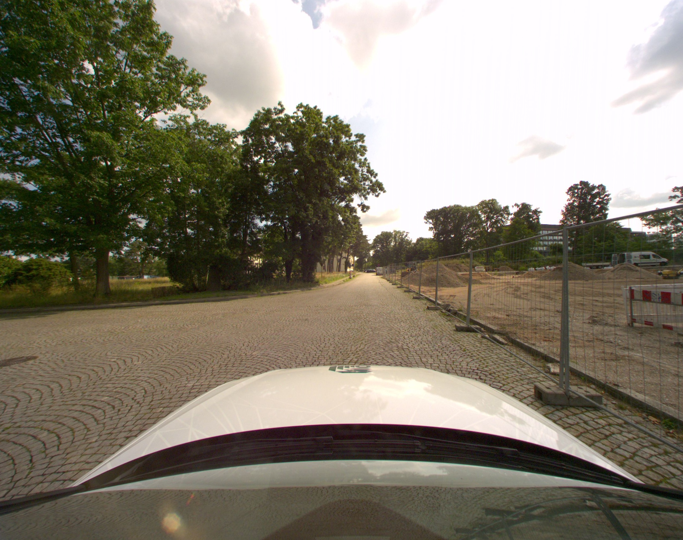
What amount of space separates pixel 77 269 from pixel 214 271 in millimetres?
23937

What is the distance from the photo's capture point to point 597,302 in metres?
11.5

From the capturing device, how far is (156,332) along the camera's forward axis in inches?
291

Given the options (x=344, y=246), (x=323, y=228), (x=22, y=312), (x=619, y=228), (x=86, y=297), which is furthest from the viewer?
(x=619, y=228)

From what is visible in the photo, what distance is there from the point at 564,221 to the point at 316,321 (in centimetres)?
8502

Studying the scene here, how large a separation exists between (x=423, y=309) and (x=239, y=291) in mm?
16716

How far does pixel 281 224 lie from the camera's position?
91.7 feet

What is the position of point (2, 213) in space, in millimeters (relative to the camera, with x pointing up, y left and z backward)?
(2832, 18041, -13407)

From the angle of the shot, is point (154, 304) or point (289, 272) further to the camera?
point (289, 272)

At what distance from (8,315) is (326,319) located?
57.4 feet

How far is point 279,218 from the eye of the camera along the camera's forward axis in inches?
961

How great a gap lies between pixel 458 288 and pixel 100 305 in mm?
25140

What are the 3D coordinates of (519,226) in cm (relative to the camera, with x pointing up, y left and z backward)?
(1260, -5306, -7837)

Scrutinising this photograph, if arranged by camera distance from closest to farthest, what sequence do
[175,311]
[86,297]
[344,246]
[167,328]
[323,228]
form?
[167,328], [175,311], [86,297], [323,228], [344,246]

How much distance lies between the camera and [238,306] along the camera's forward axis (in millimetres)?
12719

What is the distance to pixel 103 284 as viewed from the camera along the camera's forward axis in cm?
1692

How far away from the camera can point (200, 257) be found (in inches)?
827

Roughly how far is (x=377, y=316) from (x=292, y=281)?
2002cm

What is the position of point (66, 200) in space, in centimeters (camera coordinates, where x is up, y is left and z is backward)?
(355, 1489, -1360)

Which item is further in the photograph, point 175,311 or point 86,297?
point 86,297

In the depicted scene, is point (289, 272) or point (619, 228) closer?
point (289, 272)

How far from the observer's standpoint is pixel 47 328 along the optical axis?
8497mm

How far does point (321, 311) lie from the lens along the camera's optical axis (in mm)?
9815
